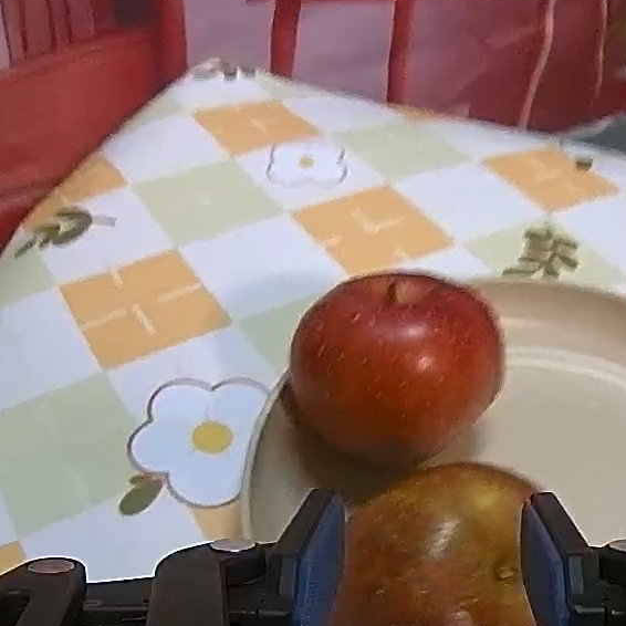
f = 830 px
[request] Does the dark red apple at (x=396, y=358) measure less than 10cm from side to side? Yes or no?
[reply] Yes.
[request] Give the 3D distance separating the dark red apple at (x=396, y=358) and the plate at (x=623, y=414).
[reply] About 10.6cm.
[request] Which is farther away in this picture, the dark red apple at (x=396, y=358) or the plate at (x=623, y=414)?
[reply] The plate.
